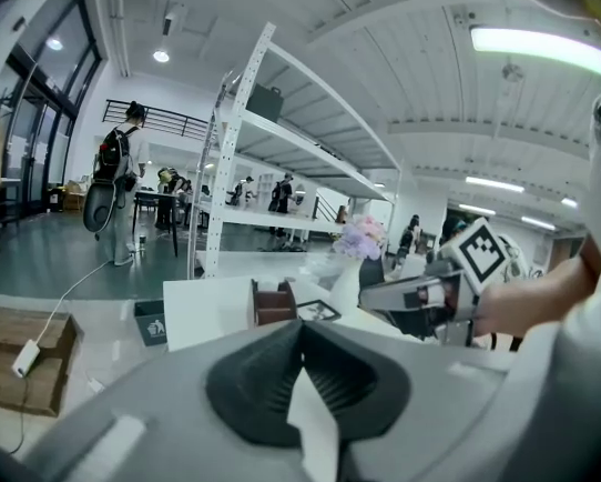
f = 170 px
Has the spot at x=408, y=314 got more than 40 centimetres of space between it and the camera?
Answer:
no
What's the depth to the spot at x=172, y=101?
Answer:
329.8 centimetres.
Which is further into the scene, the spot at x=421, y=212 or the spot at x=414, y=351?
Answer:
My answer is the spot at x=421, y=212.
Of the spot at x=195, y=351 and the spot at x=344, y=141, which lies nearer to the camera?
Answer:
The spot at x=195, y=351 is closest.
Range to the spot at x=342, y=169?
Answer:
104.3 centimetres, roughly.
